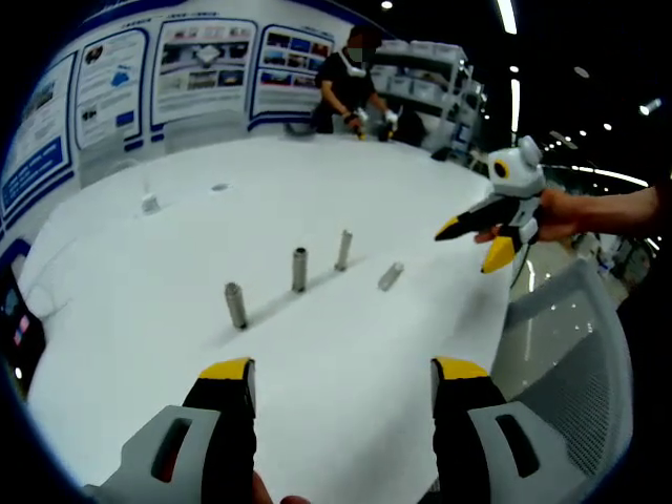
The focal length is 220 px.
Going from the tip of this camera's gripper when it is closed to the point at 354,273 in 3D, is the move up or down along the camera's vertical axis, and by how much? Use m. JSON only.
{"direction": "up", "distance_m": 0.037}

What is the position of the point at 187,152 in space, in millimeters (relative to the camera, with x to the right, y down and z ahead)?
(-637, -437, 697)

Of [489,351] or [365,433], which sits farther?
[489,351]

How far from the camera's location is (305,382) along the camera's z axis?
0.173 m

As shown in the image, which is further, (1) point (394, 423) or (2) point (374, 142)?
(2) point (374, 142)

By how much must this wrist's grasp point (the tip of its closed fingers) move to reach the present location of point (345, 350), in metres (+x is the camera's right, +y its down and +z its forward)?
(0.003, 0.033, 0.091)

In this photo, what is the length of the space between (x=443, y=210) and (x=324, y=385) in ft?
1.748

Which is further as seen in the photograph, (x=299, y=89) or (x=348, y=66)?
(x=299, y=89)

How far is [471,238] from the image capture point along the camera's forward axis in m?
0.450

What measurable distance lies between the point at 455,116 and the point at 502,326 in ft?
10.505

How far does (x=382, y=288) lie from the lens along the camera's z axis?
0.279 metres

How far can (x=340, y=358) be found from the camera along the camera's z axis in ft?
0.652

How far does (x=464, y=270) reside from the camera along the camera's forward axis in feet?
1.134

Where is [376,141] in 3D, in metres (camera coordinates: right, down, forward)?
(0.251, -0.796, 1.372)

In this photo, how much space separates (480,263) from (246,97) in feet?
7.612

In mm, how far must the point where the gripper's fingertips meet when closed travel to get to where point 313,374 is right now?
85

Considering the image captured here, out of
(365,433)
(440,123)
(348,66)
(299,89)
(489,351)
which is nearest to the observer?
(365,433)

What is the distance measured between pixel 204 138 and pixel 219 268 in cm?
90.0

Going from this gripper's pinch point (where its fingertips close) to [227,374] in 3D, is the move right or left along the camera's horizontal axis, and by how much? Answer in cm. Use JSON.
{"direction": "left", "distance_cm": 5.3}

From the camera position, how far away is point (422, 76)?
2.547 m

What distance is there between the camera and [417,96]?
189.8 centimetres

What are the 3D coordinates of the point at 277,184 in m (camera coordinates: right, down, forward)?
(-0.147, -0.173, 0.495)

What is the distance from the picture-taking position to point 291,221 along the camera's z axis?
0.374 m

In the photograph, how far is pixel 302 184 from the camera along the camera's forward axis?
0.512 metres

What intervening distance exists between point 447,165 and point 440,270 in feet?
3.915

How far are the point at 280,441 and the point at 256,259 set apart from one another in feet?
0.730

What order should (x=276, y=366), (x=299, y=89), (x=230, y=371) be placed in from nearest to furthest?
(x=230, y=371) < (x=276, y=366) < (x=299, y=89)
